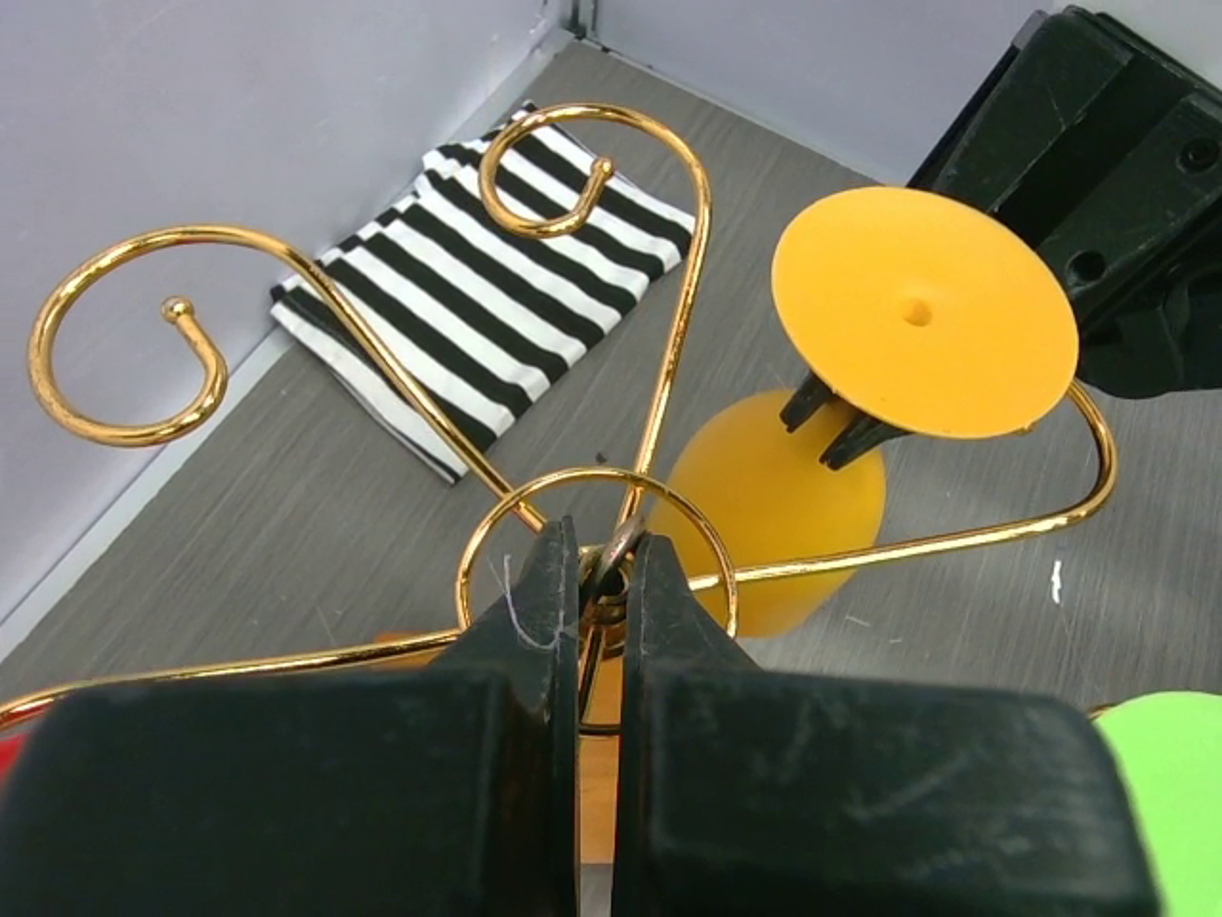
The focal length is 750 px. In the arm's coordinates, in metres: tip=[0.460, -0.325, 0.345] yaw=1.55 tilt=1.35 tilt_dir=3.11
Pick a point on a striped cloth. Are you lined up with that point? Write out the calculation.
Striped cloth: pixel (485, 310)
Where the gripper would land if it went straight down: (568, 737)
Error right in the picture ≈ -0.071 m
Error up in the picture ≈ 0.293 m
Picture right, in the arm's axes = (cos(yaw), sin(yaw)) = (cos(1.55), sin(1.55)) = (0.021, 1.000)
Picture up, in the arm's axes = (-sin(yaw), cos(yaw)) = (-1.000, 0.021)
Move = error right · picture right + error up · picture up = -0.071 · (0.021, 1.000) + 0.293 · (-1.000, 0.021) = (-0.294, -0.065) m
Goal = tip + move = (0.460, -0.325) + (-0.294, -0.065) = (0.166, -0.390) m
Distance to move = √((-0.294)² + (-0.065)²) = 0.301 m
Lined up (within 0.02 m)? 0.301 ≥ 0.02, so no
